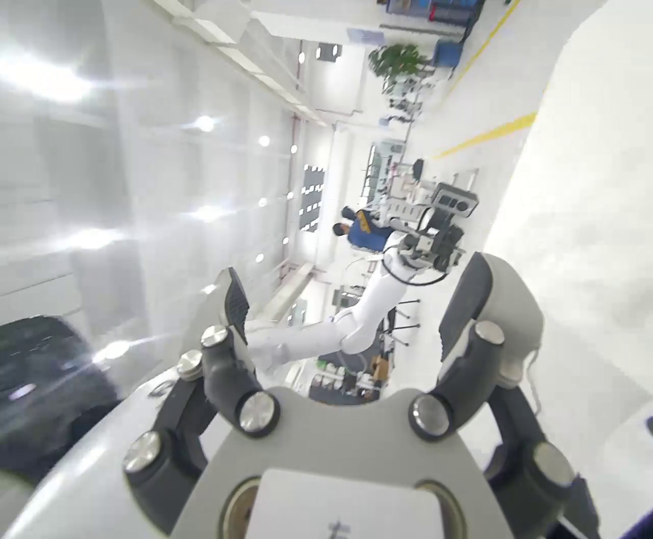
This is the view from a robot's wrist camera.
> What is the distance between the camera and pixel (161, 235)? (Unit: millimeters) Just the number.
4140
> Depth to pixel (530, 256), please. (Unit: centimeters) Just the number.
49.4
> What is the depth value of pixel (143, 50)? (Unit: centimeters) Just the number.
337.4
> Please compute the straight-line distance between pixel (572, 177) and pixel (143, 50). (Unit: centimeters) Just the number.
536.4
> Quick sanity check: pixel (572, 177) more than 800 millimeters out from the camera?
nope
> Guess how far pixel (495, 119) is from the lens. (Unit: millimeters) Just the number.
2432
